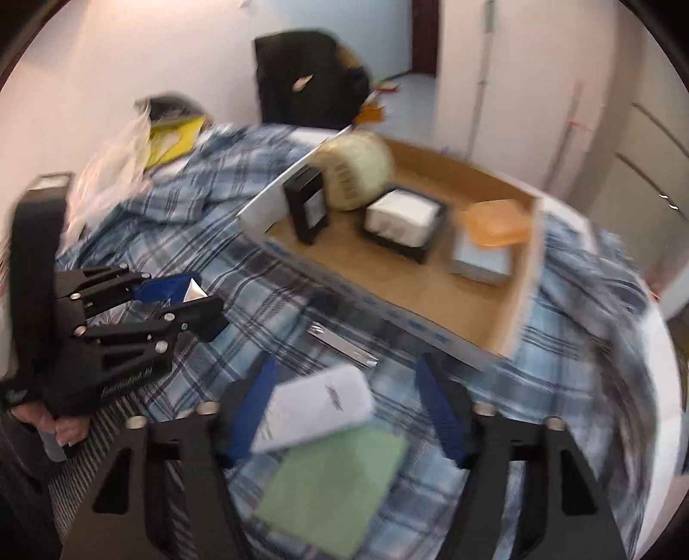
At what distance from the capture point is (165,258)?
25.4 centimetres

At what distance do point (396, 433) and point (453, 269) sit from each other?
0.139 metres

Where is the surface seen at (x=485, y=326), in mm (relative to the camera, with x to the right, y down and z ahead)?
(113, 31, 188)

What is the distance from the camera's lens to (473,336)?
185 millimetres

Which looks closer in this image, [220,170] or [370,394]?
[370,394]

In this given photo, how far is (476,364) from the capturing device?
0.163 m

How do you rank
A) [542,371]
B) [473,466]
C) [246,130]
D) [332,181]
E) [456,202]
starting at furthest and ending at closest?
[246,130] > [456,202] > [332,181] > [542,371] > [473,466]

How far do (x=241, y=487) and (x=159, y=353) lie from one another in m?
0.110

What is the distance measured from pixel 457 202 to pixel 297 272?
0.183m

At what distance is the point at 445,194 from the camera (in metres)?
0.263

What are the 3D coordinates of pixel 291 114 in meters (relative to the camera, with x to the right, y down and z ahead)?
(-0.289, -0.968, 1.236)

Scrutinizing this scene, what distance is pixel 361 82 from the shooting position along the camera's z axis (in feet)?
3.417

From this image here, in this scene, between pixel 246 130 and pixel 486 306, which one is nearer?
pixel 486 306

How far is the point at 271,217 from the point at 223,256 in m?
0.062

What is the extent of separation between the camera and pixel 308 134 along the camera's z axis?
15.00 inches

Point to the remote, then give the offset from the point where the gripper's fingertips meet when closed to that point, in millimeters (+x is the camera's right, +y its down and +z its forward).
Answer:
(319,407), offset (-16, 39, 25)

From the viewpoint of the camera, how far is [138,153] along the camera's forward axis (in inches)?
12.12

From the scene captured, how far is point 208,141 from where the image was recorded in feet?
1.128
